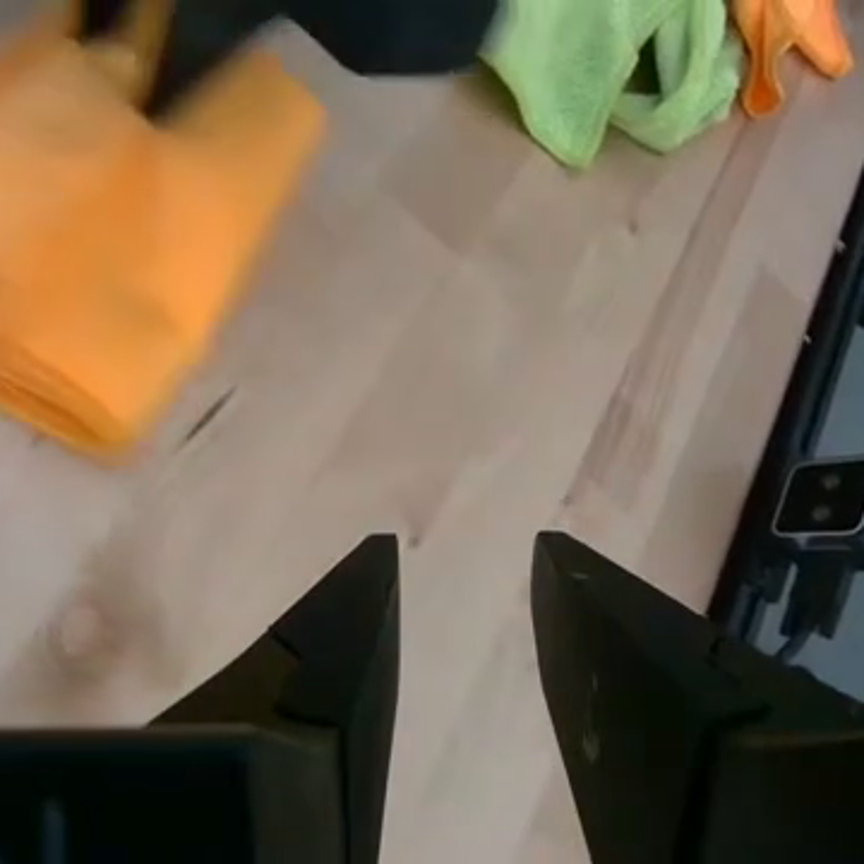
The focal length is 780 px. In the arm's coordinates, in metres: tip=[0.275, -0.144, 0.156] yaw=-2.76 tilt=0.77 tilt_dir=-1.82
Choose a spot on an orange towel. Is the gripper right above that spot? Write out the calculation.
Orange towel: pixel (49, 238)
Spot straight below the gripper: (161, 609)
Offset right in the image ≈ -0.047 m
Offset up in the image ≈ 0.106 m
Image right, in the arm's axes = (cos(yaw), sin(yaw)) = (cos(-2.76), sin(-2.76)) = (-0.928, -0.372)
Image up, in the arm's axes = (-sin(yaw), cos(yaw)) = (0.372, -0.928)
Move = offset right · image right + offset up · image up = -0.047 · (-0.928, -0.372) + 0.106 · (0.372, -0.928) = (0.083, -0.081) m
Target = tip + move = (0.275, -0.144) + (0.083, -0.081) = (0.358, -0.225) m
Length of the move = √(0.083² + (-0.081)²) = 0.116 m
Lined up (within 0.02 m)? 0.116 ≥ 0.02, so no
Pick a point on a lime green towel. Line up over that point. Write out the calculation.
Lime green towel: pixel (565, 44)
Spot straight below the gripper: (161, 609)
Offset right in the image ≈ 0.156 m
Offset up in the image ≈ 0.254 m
Image right, in the arm's axes = (cos(yaw), sin(yaw)) = (cos(-2.76), sin(-2.76)) = (-0.928, -0.372)
Image up, in the arm's axes = (-sin(yaw), cos(yaw)) = (0.372, -0.928)
Move = offset right · image right + offset up · image up = 0.156 · (-0.928, -0.372) + 0.254 · (0.372, -0.928) = (-0.050, -0.294) m
Target = tip + move = (0.275, -0.144) + (-0.050, -0.294) = (0.225, -0.438) m
Length of the move = √((-0.050)² + (-0.294)²) = 0.298 m
Lined up to begin with (within 0.02 m)? 0.298 ≥ 0.02, so no
